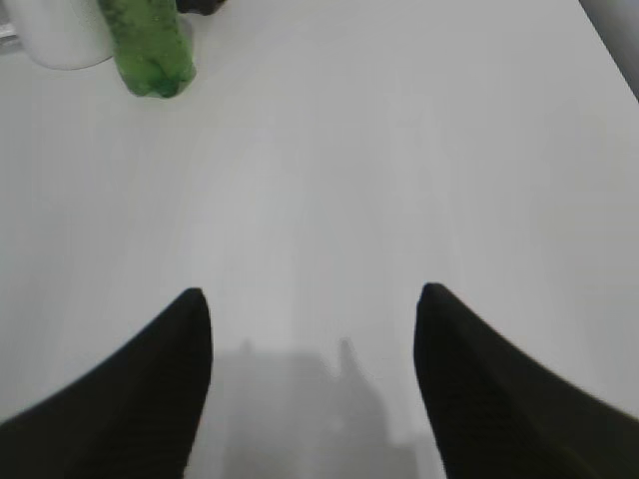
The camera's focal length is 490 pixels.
<question>Right or left: which way to slide the gripper toward the white mug at [63, 34]? Tell me briefly.</question>
<answer>left</answer>
<question>would 0.2 meters of forward travel leave the gripper short of the white mug at [63, 34]</question>
<answer>yep</answer>
